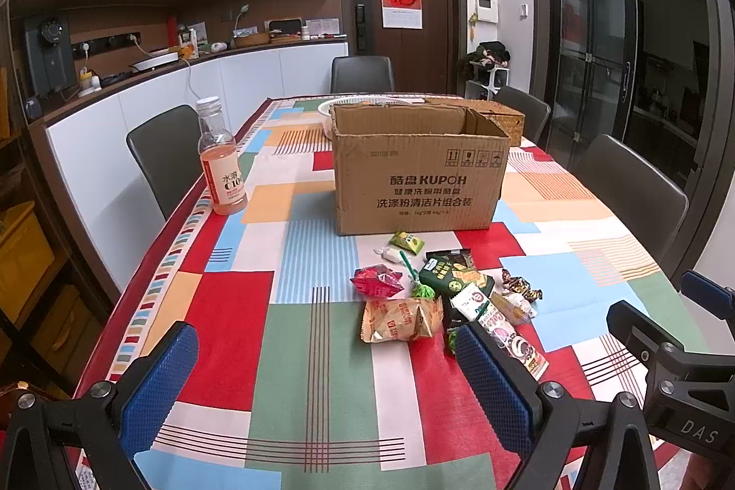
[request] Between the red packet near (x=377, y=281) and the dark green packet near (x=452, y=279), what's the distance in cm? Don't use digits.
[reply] Eight centimetres
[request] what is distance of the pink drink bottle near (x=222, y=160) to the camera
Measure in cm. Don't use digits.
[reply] Forty-five centimetres
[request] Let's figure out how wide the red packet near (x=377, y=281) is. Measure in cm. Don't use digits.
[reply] Four centimetres
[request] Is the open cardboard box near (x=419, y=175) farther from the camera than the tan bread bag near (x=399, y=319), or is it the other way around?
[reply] The open cardboard box
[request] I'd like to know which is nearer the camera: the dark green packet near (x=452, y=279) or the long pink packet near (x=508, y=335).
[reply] The long pink packet
